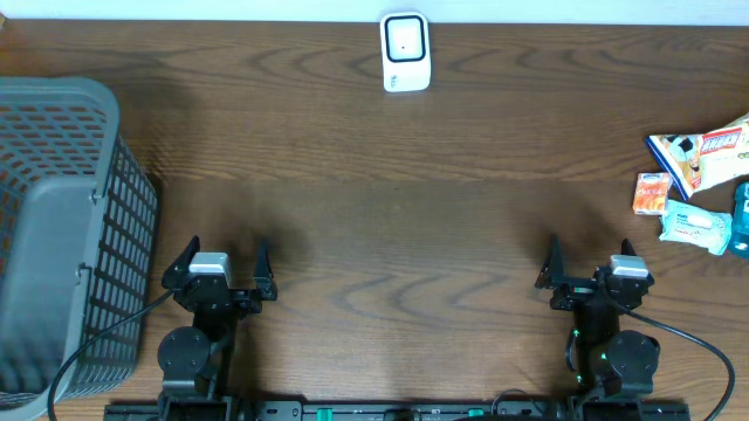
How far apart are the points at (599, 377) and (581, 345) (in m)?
0.06
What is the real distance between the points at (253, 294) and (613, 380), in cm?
44.3
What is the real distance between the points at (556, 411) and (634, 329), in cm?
18.0
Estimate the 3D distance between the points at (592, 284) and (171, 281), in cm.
54.7
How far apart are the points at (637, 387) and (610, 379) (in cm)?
3.8
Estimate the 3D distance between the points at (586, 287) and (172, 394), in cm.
51.8
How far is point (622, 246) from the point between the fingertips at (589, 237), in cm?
4.8
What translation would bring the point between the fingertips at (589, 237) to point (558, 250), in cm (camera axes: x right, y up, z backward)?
-5.4, -1.6, 3.0
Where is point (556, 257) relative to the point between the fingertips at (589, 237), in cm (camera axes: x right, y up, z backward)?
-6.0, -2.5, 4.0
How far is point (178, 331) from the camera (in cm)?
59.4
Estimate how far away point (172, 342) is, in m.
0.59
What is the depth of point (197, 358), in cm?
58.2
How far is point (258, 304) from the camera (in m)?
0.72
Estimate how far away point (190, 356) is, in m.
0.58
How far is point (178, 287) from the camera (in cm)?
68.3
